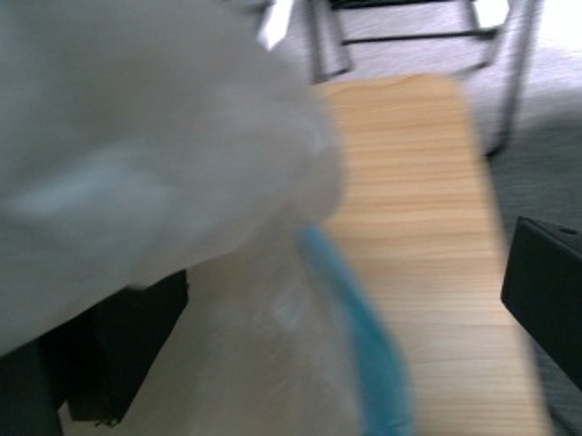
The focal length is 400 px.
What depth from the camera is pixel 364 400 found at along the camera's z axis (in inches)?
6.24

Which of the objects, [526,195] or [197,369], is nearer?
[197,369]

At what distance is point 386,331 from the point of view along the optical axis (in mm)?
173

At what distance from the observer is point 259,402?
16.6 centimetres

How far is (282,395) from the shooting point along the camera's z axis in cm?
16.6

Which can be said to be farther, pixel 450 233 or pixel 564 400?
pixel 564 400

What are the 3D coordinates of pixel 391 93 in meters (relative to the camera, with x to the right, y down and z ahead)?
(0.068, -0.084, 0.265)

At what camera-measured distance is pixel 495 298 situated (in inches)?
6.74

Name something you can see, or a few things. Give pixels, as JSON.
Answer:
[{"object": "bag", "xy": [84, 137]}]

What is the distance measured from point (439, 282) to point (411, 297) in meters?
0.015

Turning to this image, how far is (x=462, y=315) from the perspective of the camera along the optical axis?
170 mm

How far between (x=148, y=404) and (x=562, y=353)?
162 mm

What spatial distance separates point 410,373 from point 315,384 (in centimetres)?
3.9

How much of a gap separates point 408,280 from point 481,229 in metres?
0.046

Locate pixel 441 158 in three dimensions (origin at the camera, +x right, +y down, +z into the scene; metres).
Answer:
(0.086, -0.034, 0.224)

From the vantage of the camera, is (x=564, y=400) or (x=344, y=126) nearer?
(x=344, y=126)

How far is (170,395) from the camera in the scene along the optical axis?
0.173 meters

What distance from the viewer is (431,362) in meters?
0.162
